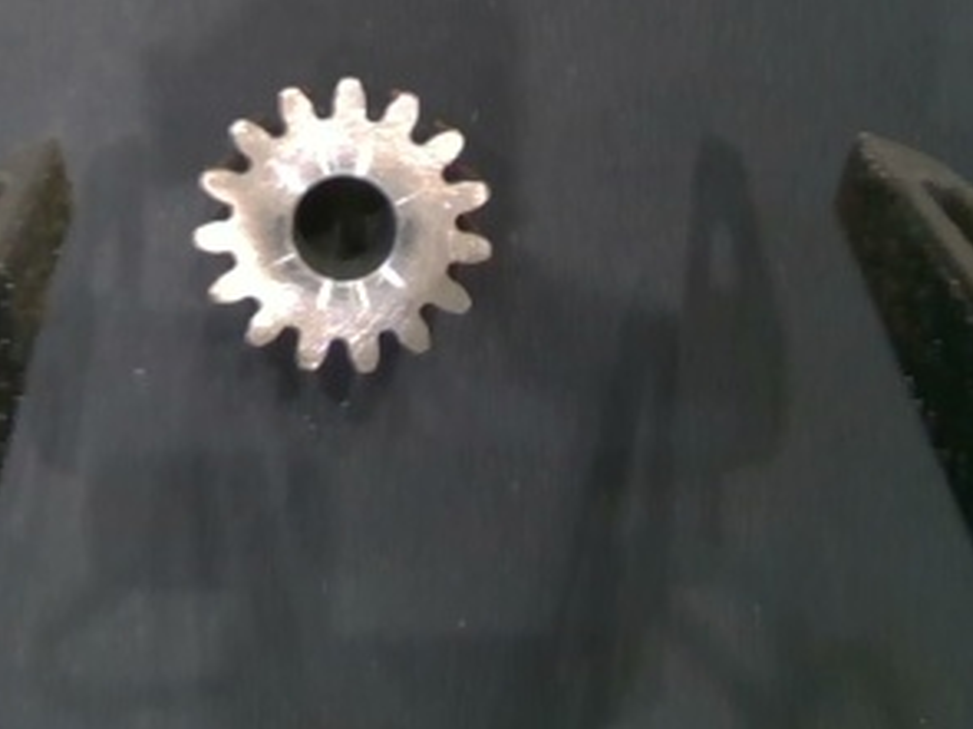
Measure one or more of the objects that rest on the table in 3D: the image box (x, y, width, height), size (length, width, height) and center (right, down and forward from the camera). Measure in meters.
silver metal gear: [195, 79, 296, 294]; [0.042, 0.041, 0.017]; [-0.022, -0.022, 0.165] m

